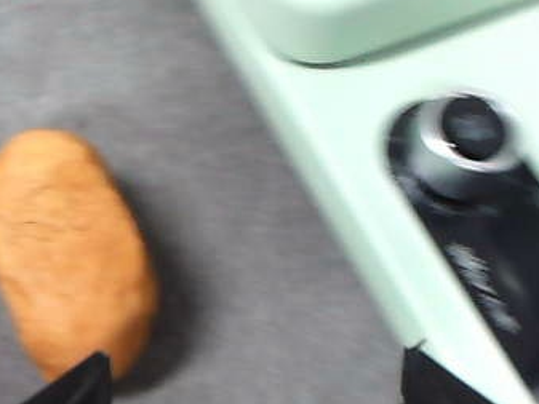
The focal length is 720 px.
the potato located at 63,251 left/right of gripper	left
gripper approach distance the potato located at 63,251	0.109 m
